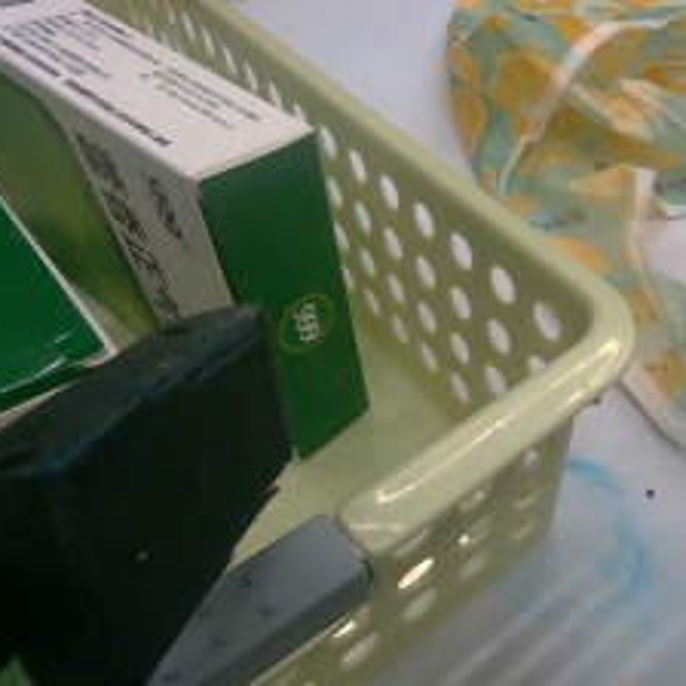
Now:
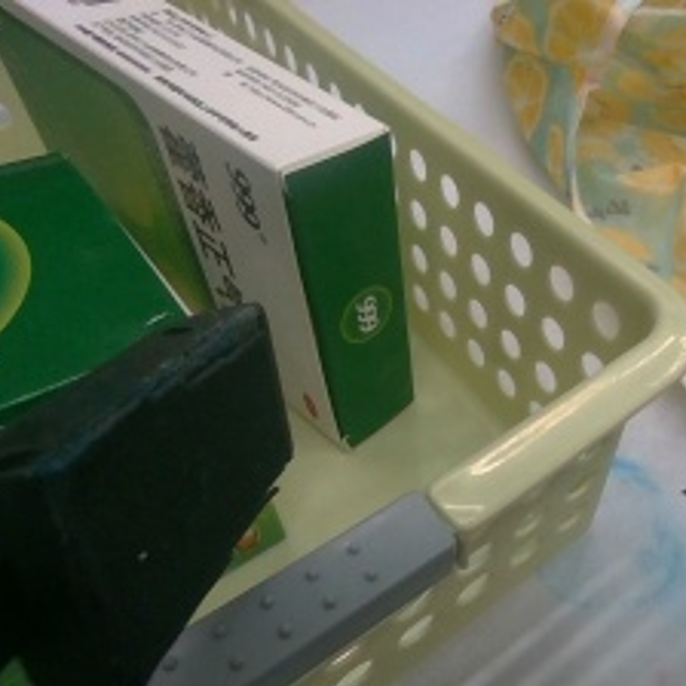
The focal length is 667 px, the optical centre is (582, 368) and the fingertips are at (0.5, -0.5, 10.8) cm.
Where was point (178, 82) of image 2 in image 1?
[89, 86]
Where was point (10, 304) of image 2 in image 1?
out of view
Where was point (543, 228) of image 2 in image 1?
[480, 227]
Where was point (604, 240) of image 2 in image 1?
[542, 238]
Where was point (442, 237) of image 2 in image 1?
[387, 240]
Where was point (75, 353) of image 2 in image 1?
out of view
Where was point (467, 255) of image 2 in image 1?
[411, 258]
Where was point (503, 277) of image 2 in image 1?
[447, 279]
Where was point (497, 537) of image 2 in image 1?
[438, 550]
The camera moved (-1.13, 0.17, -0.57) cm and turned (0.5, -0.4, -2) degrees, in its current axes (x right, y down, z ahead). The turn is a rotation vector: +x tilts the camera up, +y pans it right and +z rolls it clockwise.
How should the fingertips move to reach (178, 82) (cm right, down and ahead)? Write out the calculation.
Match in image 1: (89, 86)
Lens distortion: small
With the camera's turn undone = (89, 86) rotated by (-0.5, 0.4, 2) degrees = (108, 77)
Shift in x = 108 - 178 = -70 px
Pixels from centre = 108 - 582 = -474 px
Depth = (focal length * move right - pixels from centre * move ahead) / shift = (667 * (-1.13) - (-474) * (-0.57)) / (-70) = (-753.71 - 270.18) / (-70) = -1023.89 / (-70) = 14.6 cm
Right of the camera ~ -9.0 cm
Down from the camera ~ -6.3 cm
From the fingertips = (right, down, depth) - fingertips = (-9.0, -6.3, 14.6) - (0.5, -0.5, 10.8) = (-9.5, -5.8, 3.8) cm
Would closing now pinch that exact spot? no
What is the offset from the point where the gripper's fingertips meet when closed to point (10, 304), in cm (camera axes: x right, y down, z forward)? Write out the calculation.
Match in image 1: out of view, so can't triangulate
Depth by eye ~ 11.7 cm
Right of the camera ~ -10.2 cm
Down from the camera ~ -1.1 cm
From the fingertips = (right, down, depth) - fingertips = (-10.2, -1.1, 11.7) - (0.5, -0.5, 10.8) = (-10.7, -0.6, 0.9) cm
Would closing now pinch that exact spot? no
